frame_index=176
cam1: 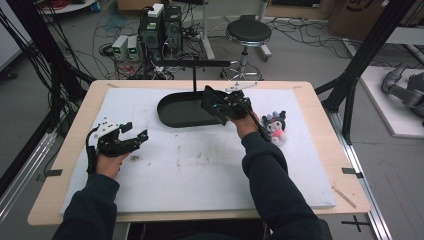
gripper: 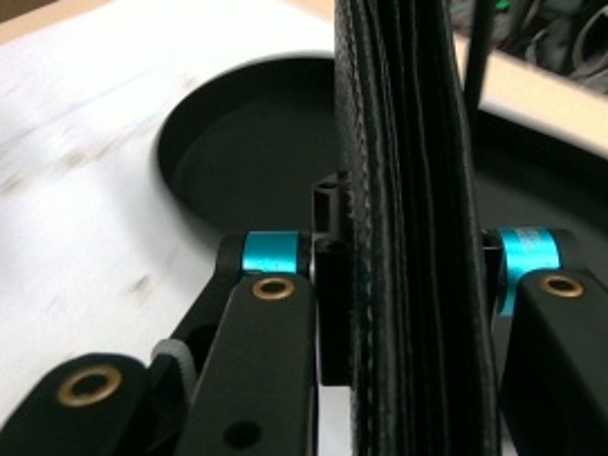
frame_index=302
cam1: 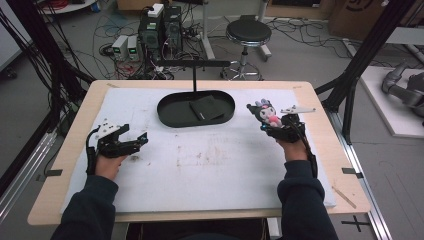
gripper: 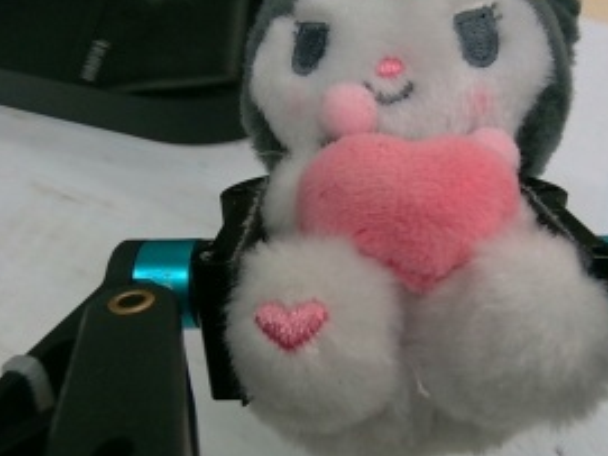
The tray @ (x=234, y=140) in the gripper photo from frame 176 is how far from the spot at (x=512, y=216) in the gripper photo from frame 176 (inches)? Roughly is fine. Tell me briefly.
approx 7 inches
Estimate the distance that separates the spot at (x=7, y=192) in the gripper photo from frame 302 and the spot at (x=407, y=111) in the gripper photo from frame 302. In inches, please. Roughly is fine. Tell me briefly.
approx 9 inches
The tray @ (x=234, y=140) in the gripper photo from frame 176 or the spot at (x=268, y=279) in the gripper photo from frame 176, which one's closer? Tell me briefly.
The spot at (x=268, y=279) in the gripper photo from frame 176, by the look of it.
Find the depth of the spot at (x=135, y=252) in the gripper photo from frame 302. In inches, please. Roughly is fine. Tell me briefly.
4 inches from the camera.
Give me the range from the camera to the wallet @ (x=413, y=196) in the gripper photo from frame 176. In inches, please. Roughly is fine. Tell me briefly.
The depth is 3 inches.
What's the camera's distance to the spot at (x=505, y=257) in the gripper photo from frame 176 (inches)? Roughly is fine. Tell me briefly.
Close to 3 inches.
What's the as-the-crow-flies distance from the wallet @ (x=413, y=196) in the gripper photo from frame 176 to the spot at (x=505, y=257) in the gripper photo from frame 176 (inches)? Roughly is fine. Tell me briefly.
Around 1 inch.
